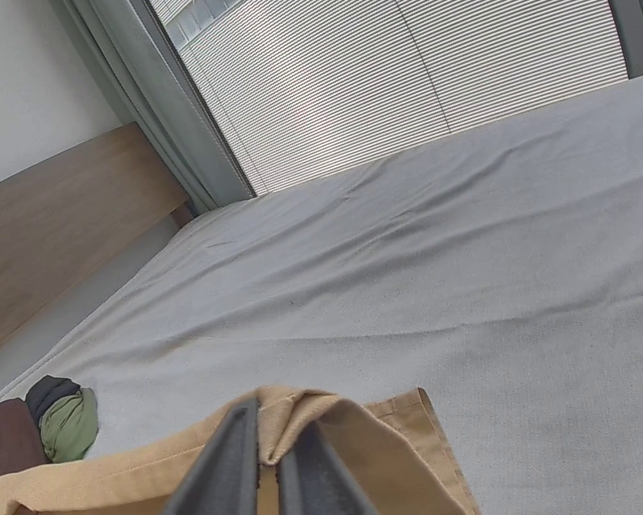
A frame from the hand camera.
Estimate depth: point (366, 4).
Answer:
About 79.9 centimetres.
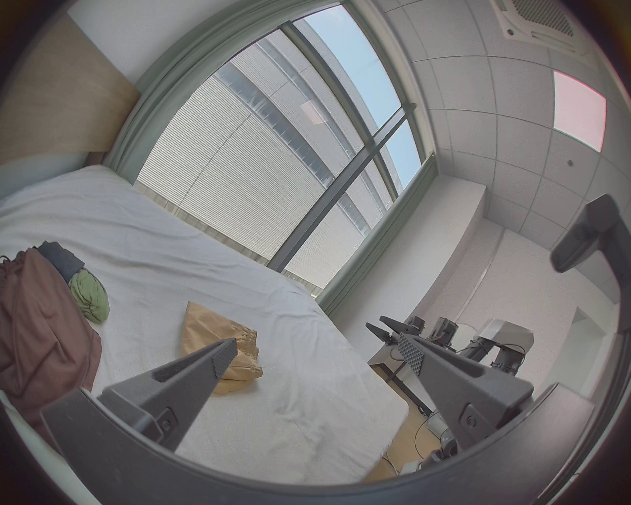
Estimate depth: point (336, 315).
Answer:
About 225.7 centimetres.
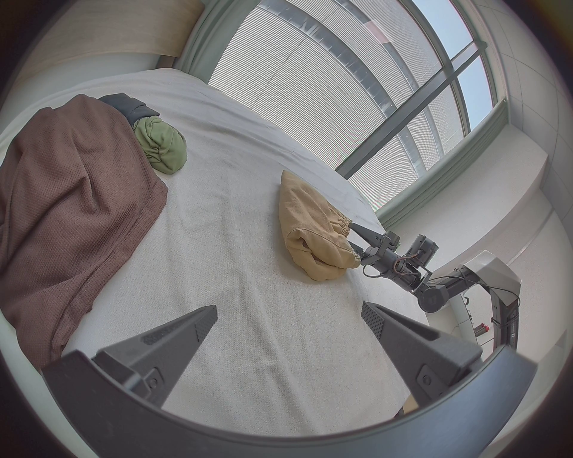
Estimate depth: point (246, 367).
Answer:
About 13.3 centimetres.
